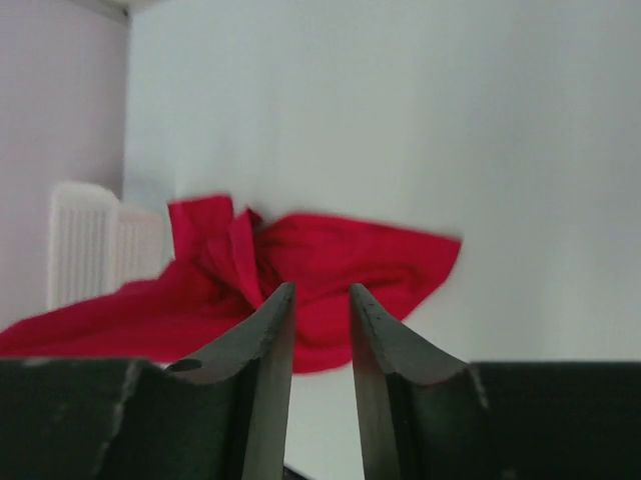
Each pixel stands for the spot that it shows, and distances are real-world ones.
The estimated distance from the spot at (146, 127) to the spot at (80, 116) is 18.9 cm.
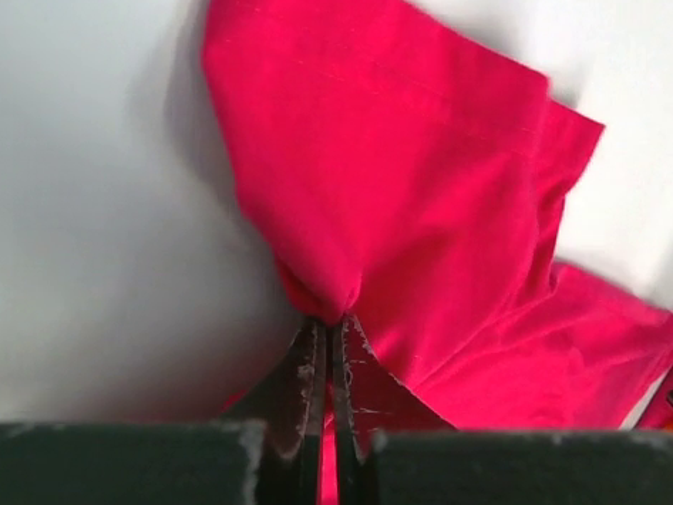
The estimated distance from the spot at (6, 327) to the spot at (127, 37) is 5.8 cm.
